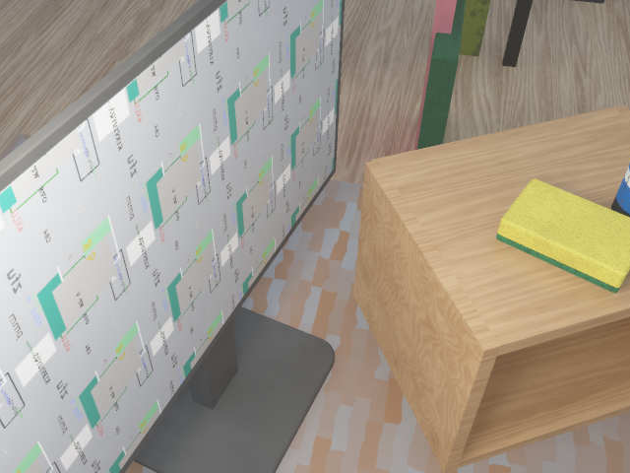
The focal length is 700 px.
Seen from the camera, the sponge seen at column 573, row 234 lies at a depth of six hundred fourteen millimetres.
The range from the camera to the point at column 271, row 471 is six hundred ninety-two millimetres.
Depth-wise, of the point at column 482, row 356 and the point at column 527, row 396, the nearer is the point at column 482, row 356.
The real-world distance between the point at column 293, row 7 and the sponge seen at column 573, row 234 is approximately three hundred nine millimetres.
